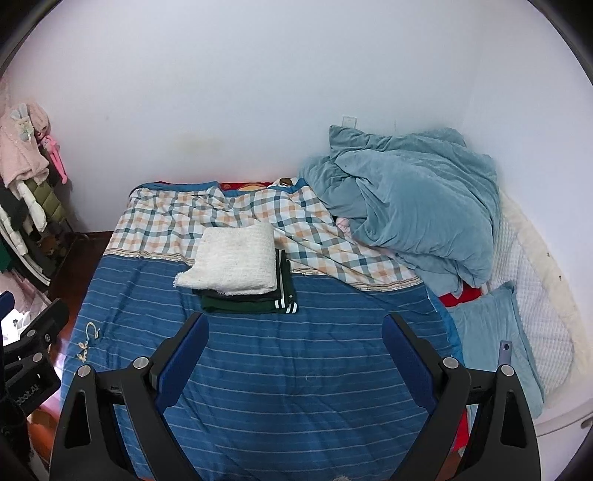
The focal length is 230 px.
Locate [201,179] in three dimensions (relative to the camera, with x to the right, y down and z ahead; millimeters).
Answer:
(-505, -400, 1130)

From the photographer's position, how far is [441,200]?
25.30 inches

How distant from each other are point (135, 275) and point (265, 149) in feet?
2.723

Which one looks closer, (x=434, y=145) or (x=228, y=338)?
(x=228, y=338)

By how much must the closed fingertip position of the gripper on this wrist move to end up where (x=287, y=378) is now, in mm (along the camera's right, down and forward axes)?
(-17, 320, 443)

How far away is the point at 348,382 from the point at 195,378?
1.473 feet

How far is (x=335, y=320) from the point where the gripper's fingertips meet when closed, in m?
0.632

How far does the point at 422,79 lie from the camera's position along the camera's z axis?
72.3cm

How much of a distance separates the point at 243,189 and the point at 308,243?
1.627ft

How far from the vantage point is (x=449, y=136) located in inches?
32.59

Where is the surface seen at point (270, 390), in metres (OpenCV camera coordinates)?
(-0.065, 0.383, 0.545)

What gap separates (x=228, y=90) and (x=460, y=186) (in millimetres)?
1063

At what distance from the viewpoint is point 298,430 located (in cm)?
47.1

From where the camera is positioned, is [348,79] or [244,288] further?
[348,79]

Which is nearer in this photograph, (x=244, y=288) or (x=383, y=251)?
(x=244, y=288)

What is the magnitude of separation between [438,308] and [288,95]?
43.45 inches

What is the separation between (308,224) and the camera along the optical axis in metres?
0.922

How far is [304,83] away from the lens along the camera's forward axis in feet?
2.625

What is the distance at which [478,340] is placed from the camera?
587 mm

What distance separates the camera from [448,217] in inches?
25.05

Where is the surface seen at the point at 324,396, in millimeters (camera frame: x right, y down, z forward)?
(87, 407, 543)

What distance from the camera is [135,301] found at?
0.677 meters

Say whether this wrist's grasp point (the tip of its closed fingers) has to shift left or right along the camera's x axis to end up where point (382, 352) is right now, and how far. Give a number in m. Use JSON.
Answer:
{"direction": "right", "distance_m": 0.288}

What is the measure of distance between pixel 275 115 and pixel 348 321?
3.027ft

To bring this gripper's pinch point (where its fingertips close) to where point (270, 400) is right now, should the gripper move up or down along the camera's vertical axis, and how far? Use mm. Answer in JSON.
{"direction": "down", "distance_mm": 370}
